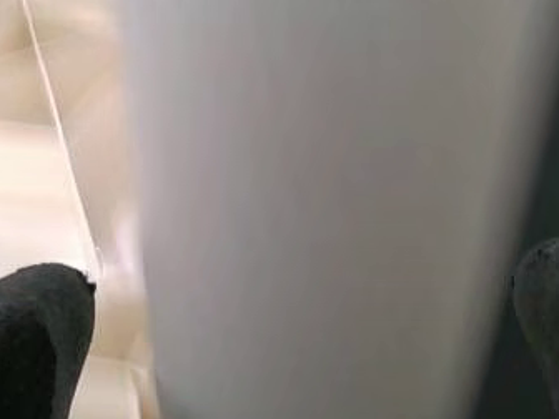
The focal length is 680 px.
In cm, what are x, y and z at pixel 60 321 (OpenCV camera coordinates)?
(-2.8, 1.5, 8.6)

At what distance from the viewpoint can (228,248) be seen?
0.213 feet

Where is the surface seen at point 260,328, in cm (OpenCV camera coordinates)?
(-0.2, 1.2, 6.9)

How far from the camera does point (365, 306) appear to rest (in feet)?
0.223

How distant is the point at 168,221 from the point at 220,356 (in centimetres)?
1.6

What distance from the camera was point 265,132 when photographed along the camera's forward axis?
5.8cm

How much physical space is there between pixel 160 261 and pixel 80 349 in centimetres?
3.0

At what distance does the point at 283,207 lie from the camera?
6.2 centimetres

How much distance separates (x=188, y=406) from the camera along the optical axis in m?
0.080

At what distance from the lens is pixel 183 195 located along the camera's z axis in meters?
0.064

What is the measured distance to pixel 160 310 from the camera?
0.076 metres

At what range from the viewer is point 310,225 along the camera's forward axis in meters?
0.063

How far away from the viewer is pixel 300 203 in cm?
6.2

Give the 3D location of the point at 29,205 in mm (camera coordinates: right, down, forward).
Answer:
(-106, -2, 281)

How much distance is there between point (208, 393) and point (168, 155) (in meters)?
0.029
